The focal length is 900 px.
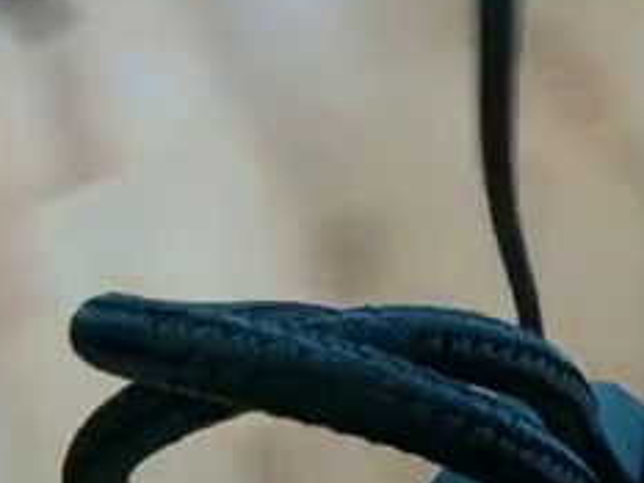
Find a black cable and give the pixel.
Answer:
(338, 365)

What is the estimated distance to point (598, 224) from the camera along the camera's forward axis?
293mm

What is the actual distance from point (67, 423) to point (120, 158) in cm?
10.7

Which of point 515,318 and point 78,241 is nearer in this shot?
point 515,318

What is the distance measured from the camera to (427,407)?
7.3 centimetres

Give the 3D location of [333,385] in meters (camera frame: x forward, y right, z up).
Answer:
(0.073, 0.001, -0.012)

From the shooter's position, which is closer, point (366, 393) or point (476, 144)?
point (366, 393)

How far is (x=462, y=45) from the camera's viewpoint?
0.352 metres

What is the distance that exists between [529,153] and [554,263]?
47mm

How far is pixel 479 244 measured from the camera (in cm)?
30.1

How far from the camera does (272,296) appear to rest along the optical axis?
312 mm

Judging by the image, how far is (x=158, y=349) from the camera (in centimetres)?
7.4

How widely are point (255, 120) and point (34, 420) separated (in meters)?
0.134

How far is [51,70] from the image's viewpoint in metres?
0.402

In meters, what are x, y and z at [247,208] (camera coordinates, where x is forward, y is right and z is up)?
(0.335, -0.025, 0.012)

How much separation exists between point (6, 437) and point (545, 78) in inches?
8.82

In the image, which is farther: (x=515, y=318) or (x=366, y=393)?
(x=515, y=318)

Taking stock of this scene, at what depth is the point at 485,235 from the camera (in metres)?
0.303
